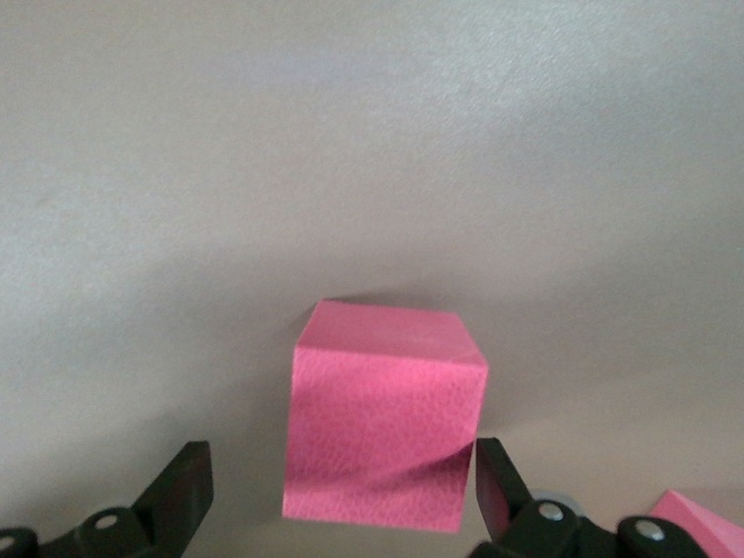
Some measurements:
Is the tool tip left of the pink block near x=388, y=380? Yes
